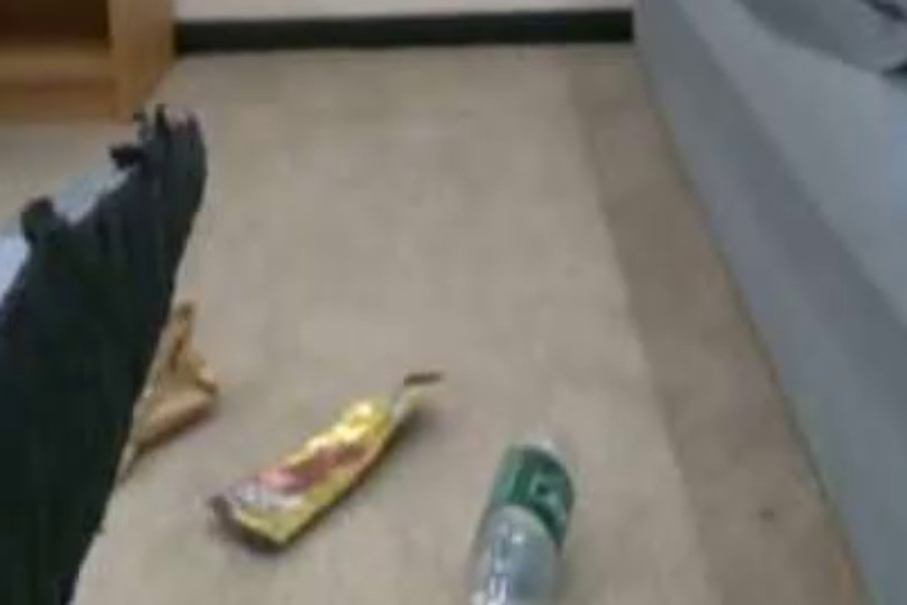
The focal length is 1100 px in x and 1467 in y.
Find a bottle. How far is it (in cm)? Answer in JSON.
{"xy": [533, 493], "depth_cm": 78.7}
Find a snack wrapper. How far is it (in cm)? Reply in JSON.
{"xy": [285, 500], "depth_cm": 86.6}
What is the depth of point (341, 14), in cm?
199.1
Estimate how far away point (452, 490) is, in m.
0.91
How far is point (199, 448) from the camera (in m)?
0.95
